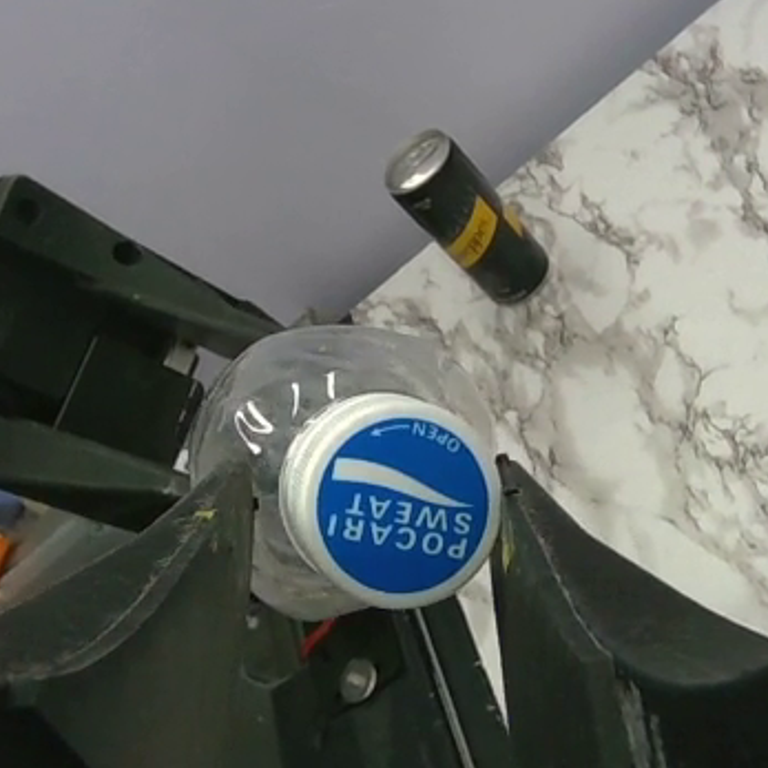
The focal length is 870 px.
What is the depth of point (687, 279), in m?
0.586
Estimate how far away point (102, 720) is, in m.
0.073
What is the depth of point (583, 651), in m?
0.074
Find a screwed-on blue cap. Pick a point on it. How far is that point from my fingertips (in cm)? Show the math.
Where the fingertips would meet: at (373, 480), depth ≈ 14.9 cm
Screwed-on blue cap: at (384, 501), depth ≈ 12.1 cm
Forward = object depth - fingertip depth = 12.1 - 14.9 = -2.8 cm
Right of the fingertips ≈ 0.3 cm
Down from the fingertips ≈ -0.1 cm
Total distance = √(forward² + right² + down²) = √((-2.8)² + 0.3² + (-0.1)²) = 2.8 cm
